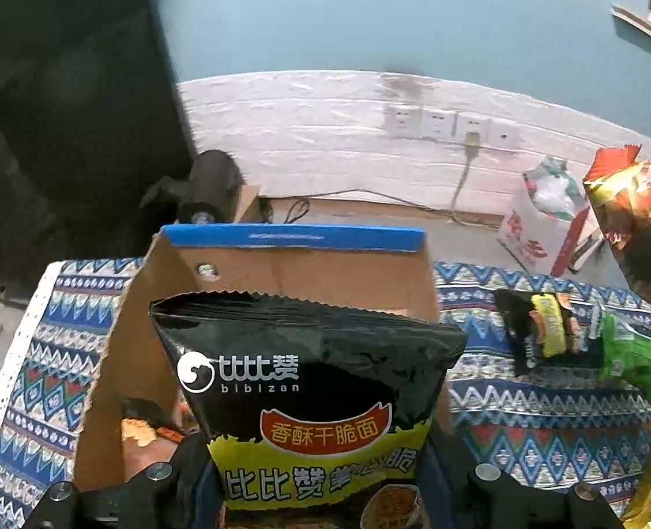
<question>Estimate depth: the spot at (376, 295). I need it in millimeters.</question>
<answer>334 millimeters.</answer>
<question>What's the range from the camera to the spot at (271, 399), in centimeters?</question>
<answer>8.0 centimeters.</answer>
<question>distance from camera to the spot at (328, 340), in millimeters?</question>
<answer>85 millimeters.</answer>
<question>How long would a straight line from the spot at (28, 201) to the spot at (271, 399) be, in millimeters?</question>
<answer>595 millimeters.</answer>
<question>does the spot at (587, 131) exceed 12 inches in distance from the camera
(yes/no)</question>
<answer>Yes.</answer>
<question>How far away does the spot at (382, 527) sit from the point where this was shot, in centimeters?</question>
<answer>8.5 centimeters.</answer>
